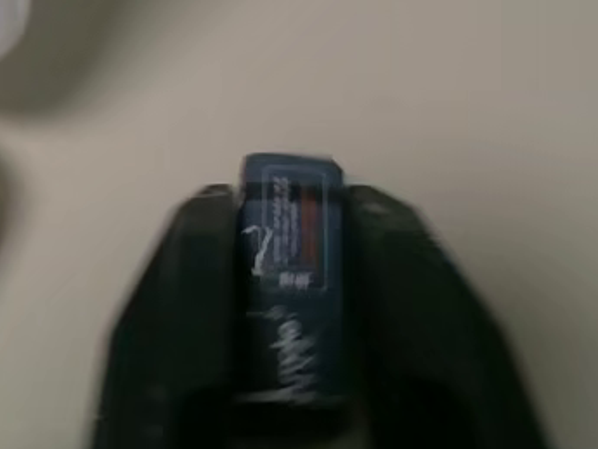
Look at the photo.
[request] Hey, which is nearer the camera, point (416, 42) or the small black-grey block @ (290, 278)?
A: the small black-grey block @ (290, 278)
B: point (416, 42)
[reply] A: the small black-grey block @ (290, 278)
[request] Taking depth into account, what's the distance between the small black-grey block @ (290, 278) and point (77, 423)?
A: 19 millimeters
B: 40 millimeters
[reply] B: 40 millimeters
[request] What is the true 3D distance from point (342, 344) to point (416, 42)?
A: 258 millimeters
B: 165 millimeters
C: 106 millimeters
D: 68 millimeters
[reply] D: 68 millimeters
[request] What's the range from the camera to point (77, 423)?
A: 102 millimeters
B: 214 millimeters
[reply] A: 102 millimeters
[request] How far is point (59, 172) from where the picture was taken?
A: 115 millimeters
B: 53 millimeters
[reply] A: 115 millimeters
